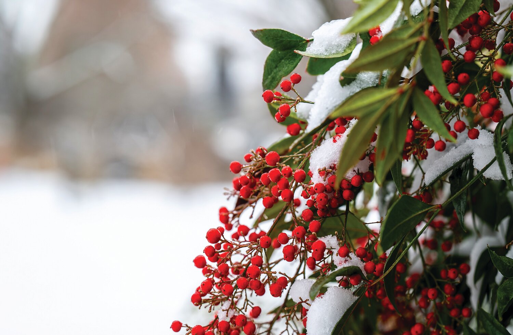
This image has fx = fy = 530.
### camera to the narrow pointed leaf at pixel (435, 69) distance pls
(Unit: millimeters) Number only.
285

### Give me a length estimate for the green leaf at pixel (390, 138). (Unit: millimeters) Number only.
52

